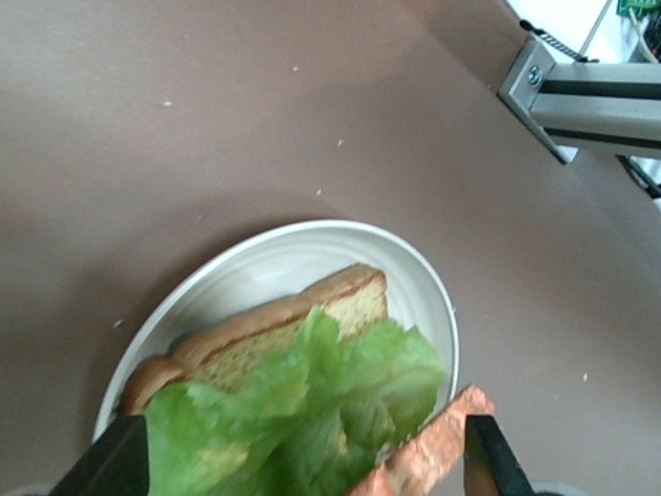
From the lens, pixel (437, 229) is about 34 cm away.
From the lens, pixel (326, 98) is about 28 cm away.
From the lens, pixel (394, 230) is about 32 cm away.
From the lens, pixel (306, 162) is about 28 cm away.
From the lens, pixel (593, 66) is about 32 cm away.
From the lens, pixel (449, 158) is about 33 cm away.
